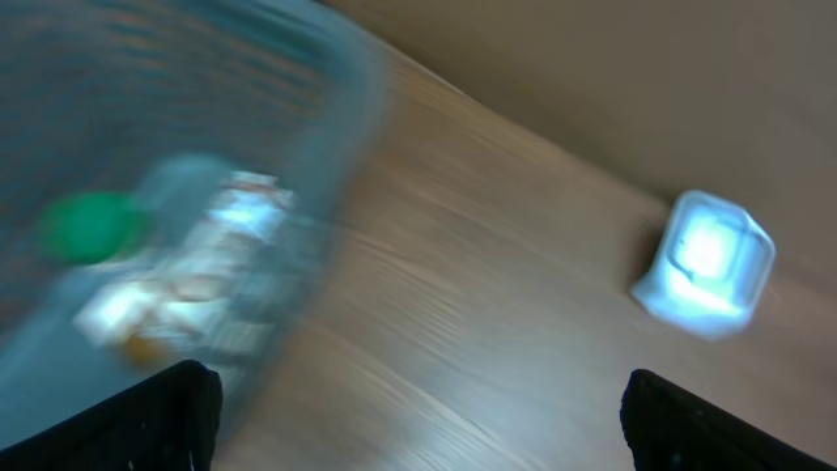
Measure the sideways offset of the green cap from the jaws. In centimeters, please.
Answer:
My estimate is 29.1 cm left.
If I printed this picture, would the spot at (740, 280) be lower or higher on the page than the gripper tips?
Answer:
In the picture, the spot at (740, 280) appears higher than the gripper tips.
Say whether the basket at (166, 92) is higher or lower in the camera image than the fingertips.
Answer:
The basket at (166, 92) is higher in the camera image.
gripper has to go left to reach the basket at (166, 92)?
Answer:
Yes
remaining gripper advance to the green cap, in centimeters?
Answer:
Close to 27.1 cm.
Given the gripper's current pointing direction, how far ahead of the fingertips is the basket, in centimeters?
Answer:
35.6 cm or so.
